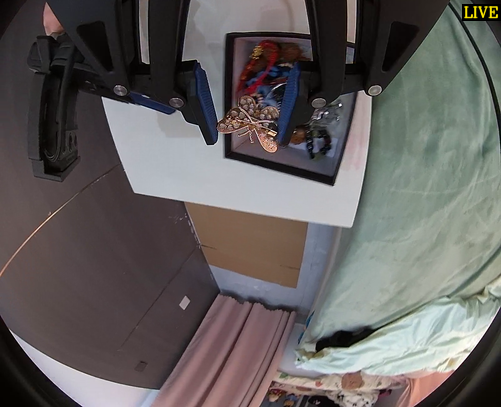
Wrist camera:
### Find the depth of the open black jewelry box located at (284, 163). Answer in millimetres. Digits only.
172

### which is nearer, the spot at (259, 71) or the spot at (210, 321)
spot at (259, 71)

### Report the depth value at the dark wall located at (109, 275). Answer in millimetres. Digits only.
624

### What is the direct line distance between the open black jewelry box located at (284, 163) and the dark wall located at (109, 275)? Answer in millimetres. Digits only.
889

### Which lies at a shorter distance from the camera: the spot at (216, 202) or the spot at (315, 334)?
spot at (216, 202)

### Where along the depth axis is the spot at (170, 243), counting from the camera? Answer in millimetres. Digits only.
1006

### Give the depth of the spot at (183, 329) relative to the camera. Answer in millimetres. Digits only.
1110

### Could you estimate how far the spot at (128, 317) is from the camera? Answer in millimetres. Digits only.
687

